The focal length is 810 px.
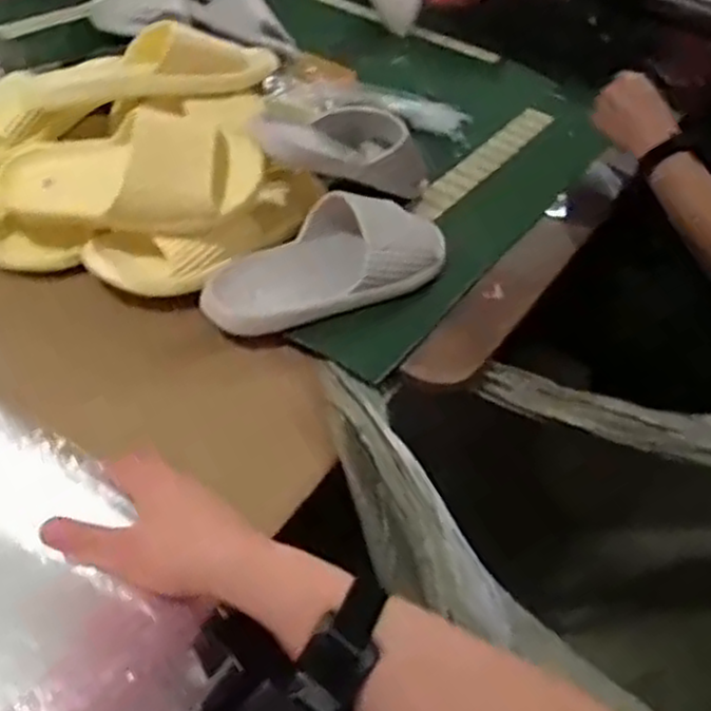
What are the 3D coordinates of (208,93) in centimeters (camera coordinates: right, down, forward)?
(-14.8, -26.4, 78.2)

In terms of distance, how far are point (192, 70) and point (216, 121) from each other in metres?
0.060

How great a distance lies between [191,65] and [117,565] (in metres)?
0.496

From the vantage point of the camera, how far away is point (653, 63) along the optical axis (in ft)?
5.103

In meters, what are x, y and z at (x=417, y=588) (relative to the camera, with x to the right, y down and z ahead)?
(0.044, 0.167, 0.611)

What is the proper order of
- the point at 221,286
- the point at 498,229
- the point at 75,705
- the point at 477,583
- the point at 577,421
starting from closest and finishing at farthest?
the point at 75,705 < the point at 477,583 < the point at 221,286 < the point at 577,421 < the point at 498,229

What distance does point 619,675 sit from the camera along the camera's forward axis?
1.127 metres

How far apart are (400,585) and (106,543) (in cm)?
23.4

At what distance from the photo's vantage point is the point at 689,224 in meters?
1.077

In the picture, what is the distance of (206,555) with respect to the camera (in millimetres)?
475

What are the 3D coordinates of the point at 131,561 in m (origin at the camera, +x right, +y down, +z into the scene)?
(-0.131, 0.118, 0.479)

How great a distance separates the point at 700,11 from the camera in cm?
147.1

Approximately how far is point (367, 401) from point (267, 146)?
0.254 m

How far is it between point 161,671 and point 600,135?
2.973ft

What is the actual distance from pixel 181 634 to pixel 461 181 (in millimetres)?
675

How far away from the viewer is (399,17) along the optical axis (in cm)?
133.7

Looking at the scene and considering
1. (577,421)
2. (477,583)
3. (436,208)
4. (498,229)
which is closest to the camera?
(477,583)

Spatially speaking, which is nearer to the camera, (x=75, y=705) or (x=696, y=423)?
(x=75, y=705)

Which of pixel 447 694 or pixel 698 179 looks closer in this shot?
pixel 447 694

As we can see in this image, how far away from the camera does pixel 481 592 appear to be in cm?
58.1

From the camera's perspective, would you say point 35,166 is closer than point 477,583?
No

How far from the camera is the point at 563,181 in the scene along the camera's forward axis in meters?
1.101

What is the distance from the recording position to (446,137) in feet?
3.504
